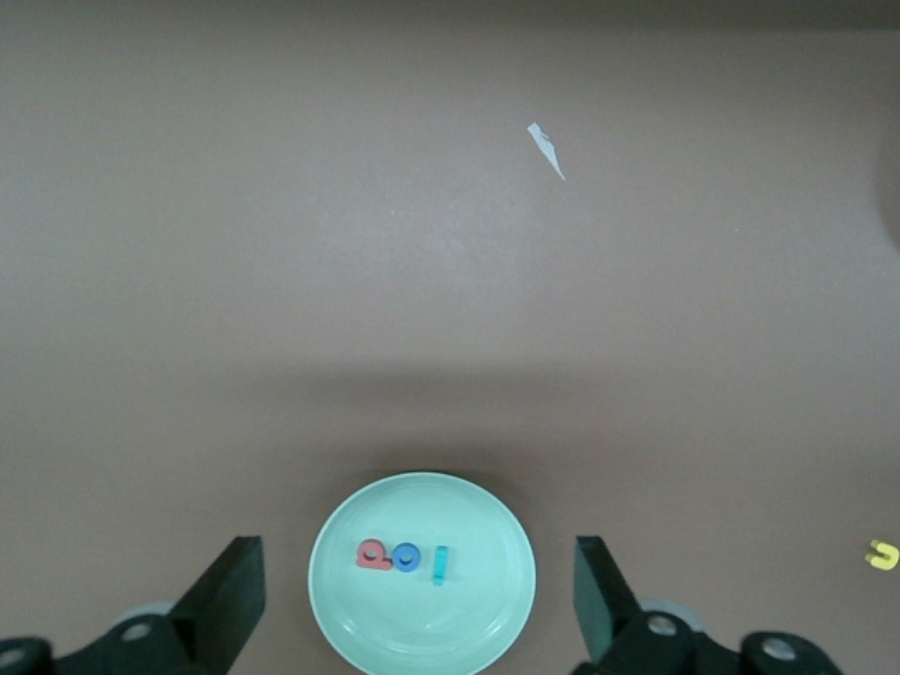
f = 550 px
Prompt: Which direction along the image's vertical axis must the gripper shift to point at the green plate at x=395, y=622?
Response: down

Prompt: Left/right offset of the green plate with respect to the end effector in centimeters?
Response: left 4.4

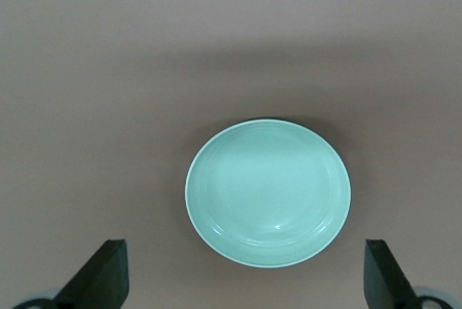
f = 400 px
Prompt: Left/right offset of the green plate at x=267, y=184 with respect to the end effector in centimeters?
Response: right 0.4

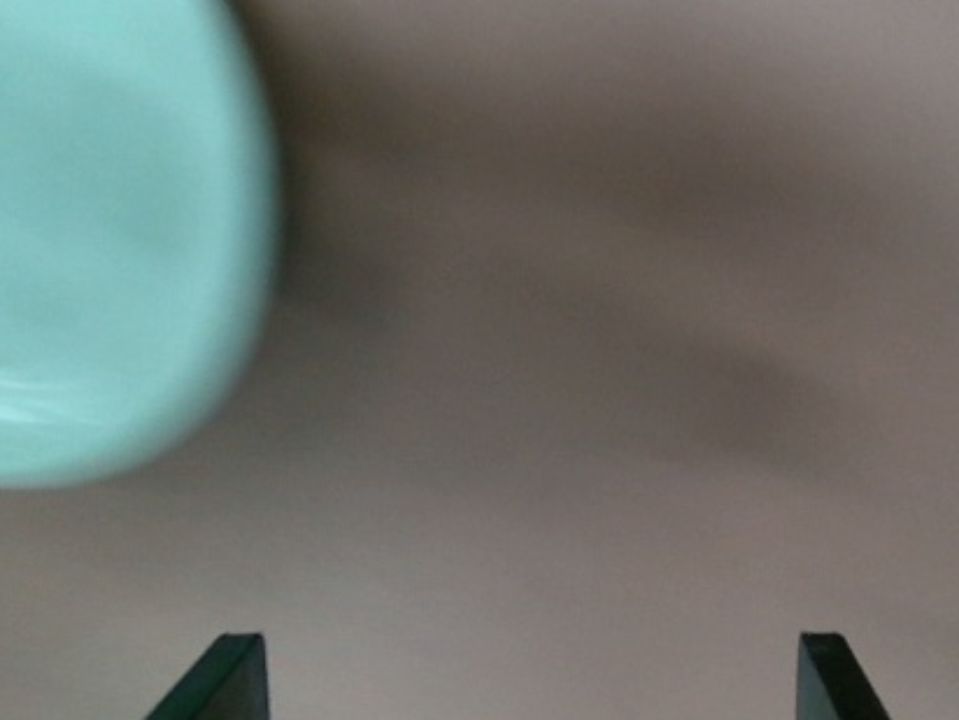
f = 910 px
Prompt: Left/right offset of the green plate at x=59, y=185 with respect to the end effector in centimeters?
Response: left 13.2

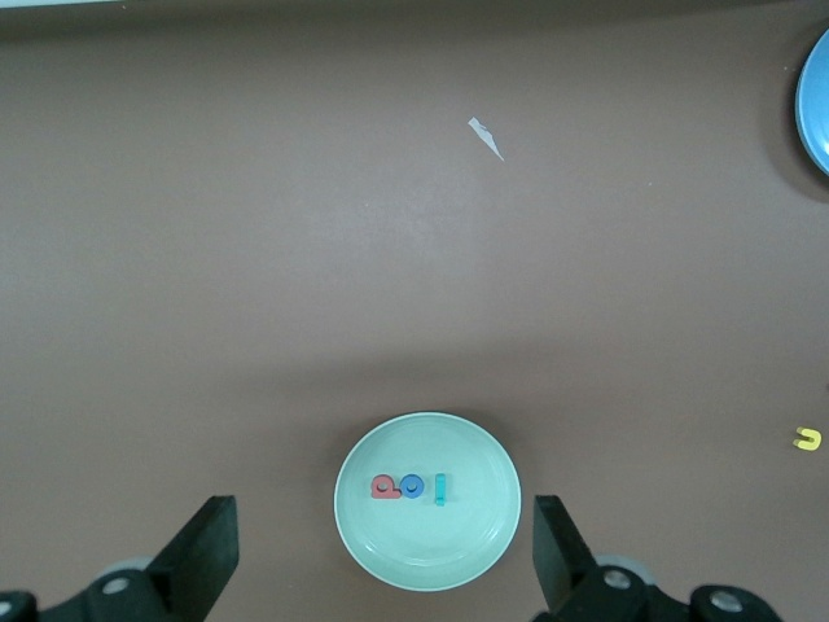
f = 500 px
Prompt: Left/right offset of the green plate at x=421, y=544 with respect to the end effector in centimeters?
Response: right 1.3

